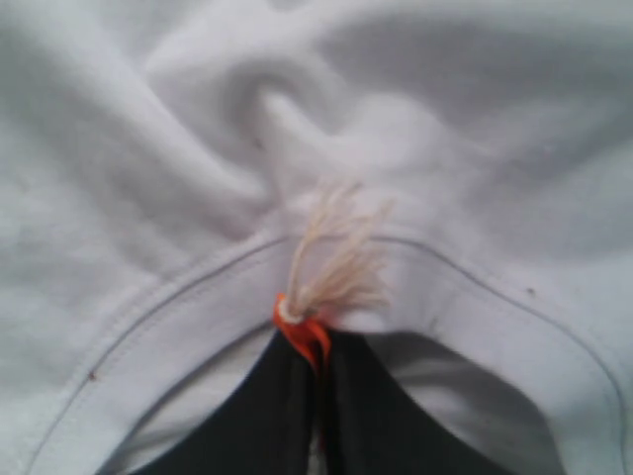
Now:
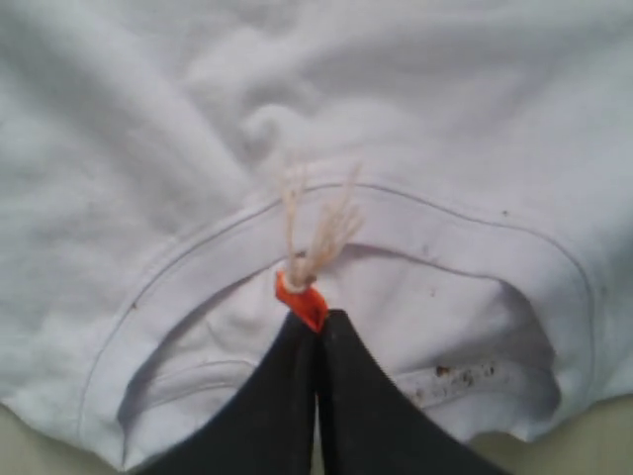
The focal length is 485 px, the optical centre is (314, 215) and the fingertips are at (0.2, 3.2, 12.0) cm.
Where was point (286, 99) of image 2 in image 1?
[298, 90]
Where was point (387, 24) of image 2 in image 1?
out of view
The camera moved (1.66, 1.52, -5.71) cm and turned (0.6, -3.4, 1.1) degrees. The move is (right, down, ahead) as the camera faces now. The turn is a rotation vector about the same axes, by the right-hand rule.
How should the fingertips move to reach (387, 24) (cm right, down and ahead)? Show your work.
Same point in image 1: out of view, so can't triangulate
Depth by eye ≈ 16.3 cm
Right of the camera = (x − centre x) × depth / focal length = (387 − 314) × 16.3 / 485 = 2.5 cm
Down from the camera = (y − centre y) × depth / focal length = (24 − 215) × 16.3 / 485 = -6.4 cm
Offset = (right, down, depth) − fingertips = (2.5, -6.4, 16.3) − (0.2, 3.2, 12.0) = (2.3, -9.6, 4.3) cm
Between the fingers? no
